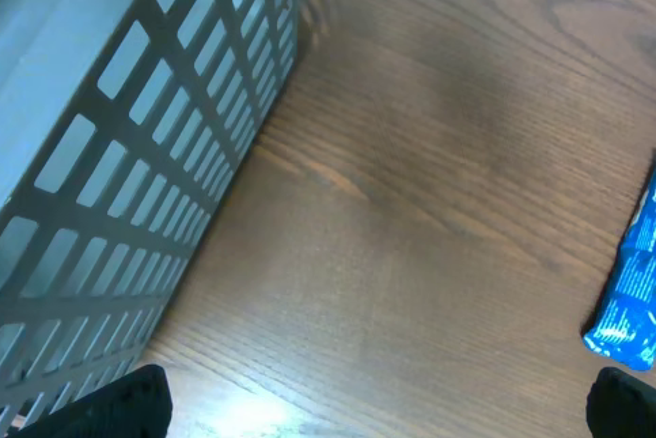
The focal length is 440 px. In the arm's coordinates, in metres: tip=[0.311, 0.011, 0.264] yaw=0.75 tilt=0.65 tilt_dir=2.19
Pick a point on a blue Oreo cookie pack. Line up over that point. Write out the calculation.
Blue Oreo cookie pack: pixel (655, 252)
Where the gripper would land: (340, 337)
Offset right in the picture ≈ 0.263 m
Offset up in the picture ≈ 0.074 m
Picture right, in the arm's axes = (cos(yaw), sin(yaw)) = (cos(0.75), sin(0.75)) = (0.732, 0.682)
Picture up, in the arm's axes = (-sin(yaw), cos(yaw)) = (-0.682, 0.732)
Move = offset right × picture right + offset up × picture up = 0.263 × (0.732, 0.682) + 0.074 × (-0.682, 0.732) = (0.142, 0.234) m
Target = tip + move = (0.311, 0.011) + (0.142, 0.234) = (0.453, 0.245) m
Distance to move = √(0.142² + 0.234²) = 0.274 m
Lined up to begin with (within 0.02 m)? 0.274 ≥ 0.02, so no
